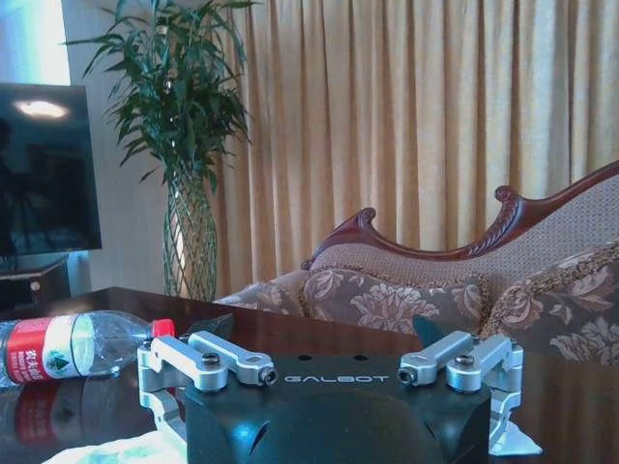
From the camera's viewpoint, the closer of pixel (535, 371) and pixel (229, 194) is pixel (535, 371).
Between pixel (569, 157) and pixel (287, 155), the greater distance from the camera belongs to pixel (287, 155).
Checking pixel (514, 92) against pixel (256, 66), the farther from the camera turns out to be pixel (256, 66).
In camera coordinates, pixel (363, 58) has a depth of 2.16 m.
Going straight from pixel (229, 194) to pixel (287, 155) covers 0.56 m.
